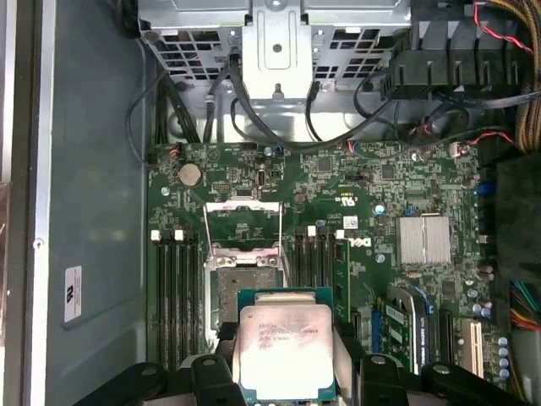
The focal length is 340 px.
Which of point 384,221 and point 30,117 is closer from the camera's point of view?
point 30,117

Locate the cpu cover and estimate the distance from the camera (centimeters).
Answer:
(244, 205), 30.5 centimeters

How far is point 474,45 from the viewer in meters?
0.239

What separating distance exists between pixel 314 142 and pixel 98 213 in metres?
0.188

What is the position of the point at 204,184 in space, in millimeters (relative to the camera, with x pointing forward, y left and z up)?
(307, 58, 20)

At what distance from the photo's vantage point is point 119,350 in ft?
0.837

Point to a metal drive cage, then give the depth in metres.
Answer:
[278,41], 0.231 metres

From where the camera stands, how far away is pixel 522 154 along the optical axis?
0.847ft

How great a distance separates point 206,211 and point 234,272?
60mm

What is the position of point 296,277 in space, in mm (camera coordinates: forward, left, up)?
(298, -25, -63)

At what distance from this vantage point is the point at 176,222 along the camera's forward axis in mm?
305

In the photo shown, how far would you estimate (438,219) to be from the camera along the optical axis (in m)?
0.297

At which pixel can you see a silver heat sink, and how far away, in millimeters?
(424, 239), 293 millimeters

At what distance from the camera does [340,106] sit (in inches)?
12.78

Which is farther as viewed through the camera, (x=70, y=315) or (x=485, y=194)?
(x=485, y=194)

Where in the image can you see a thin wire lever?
(280, 229)

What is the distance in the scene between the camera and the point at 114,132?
24.8 cm

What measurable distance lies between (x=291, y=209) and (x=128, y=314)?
0.531 feet

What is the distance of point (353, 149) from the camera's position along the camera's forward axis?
0.953ft

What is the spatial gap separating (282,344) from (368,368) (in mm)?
54

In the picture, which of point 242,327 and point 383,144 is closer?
point 242,327
